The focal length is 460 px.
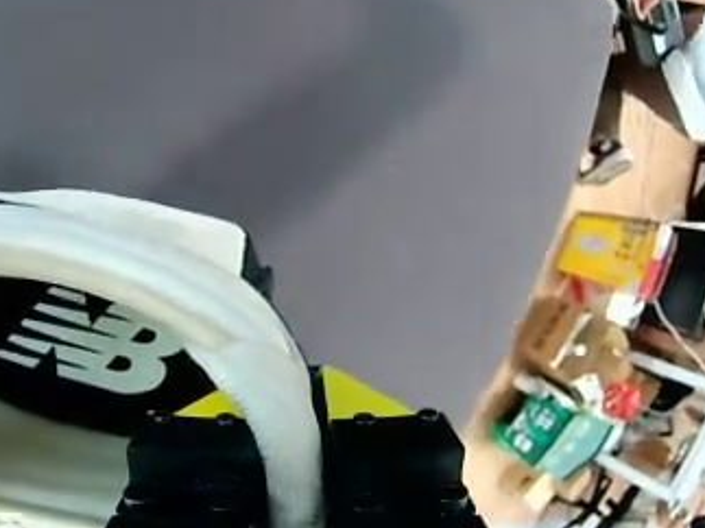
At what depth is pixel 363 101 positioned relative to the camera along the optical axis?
398mm

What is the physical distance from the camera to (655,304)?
175.5 centimetres

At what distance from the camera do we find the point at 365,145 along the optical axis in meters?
0.408

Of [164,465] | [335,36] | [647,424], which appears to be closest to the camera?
[164,465]

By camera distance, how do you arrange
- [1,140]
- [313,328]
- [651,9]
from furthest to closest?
[651,9] → [313,328] → [1,140]

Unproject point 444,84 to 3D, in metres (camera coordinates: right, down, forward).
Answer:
(0.095, -0.176, 0.432)

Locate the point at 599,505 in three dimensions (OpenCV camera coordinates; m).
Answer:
(1.502, 1.497, 2.223)

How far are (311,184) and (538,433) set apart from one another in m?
1.504

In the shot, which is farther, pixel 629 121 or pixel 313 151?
pixel 629 121

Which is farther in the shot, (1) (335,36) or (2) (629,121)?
(2) (629,121)

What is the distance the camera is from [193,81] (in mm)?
330

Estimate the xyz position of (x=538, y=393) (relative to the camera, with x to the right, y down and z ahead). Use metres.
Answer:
(0.713, 0.513, 1.630)

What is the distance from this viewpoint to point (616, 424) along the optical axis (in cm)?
166.9

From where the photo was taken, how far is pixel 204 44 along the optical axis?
0.326m

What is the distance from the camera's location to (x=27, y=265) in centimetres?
6.9

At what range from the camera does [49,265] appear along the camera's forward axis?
7.0 centimetres

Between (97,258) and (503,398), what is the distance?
188.3 centimetres

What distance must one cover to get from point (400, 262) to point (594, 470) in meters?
2.466

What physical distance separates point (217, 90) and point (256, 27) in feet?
0.213

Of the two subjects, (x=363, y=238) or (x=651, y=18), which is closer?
(x=363, y=238)

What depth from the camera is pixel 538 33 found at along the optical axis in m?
0.478

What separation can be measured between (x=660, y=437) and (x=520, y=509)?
0.887 metres

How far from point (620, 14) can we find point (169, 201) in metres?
1.447
